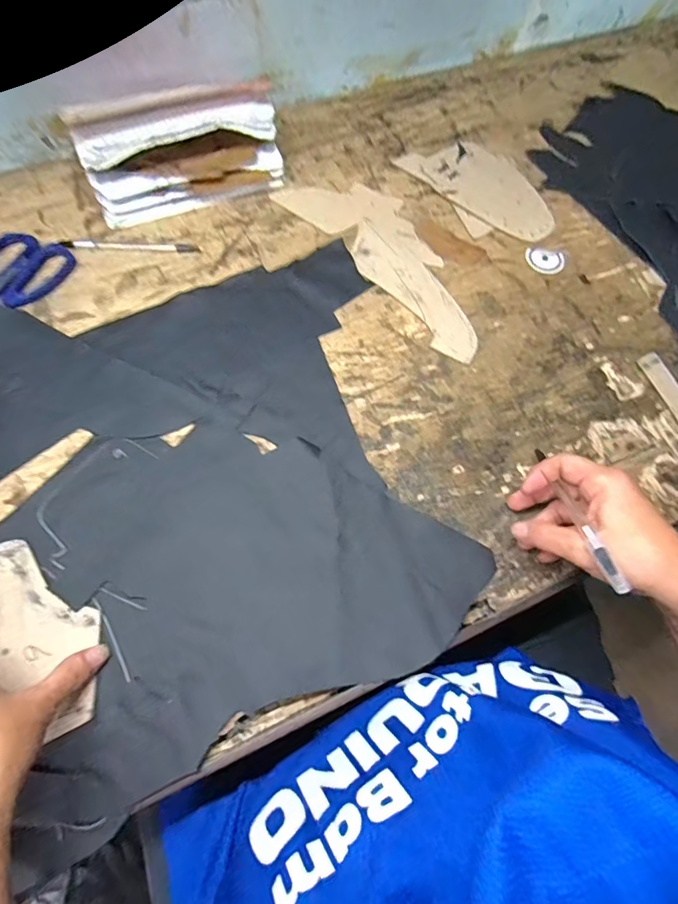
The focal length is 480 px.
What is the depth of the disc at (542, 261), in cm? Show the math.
Edges: (525, 258), (565, 266)
Real size ≈ 4.3 cm
Size in pixels = √((565 − 525)² + (266 − 258)²) = 41 px
Depth = focal length × real size ÷ size in pixels = 480 × 4.3 ÷ 41 = 50.3 cm
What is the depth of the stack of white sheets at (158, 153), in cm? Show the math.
Edges: (79, 163), (276, 127)
Real size ≈ 20.7 cm
Size in pixels = √((276 − 79)² + (163 − 127)²) = 200 px
Depth = focal length × real size ÷ size in pixels = 480 × 20.7 ÷ 200 = 49.7 cm
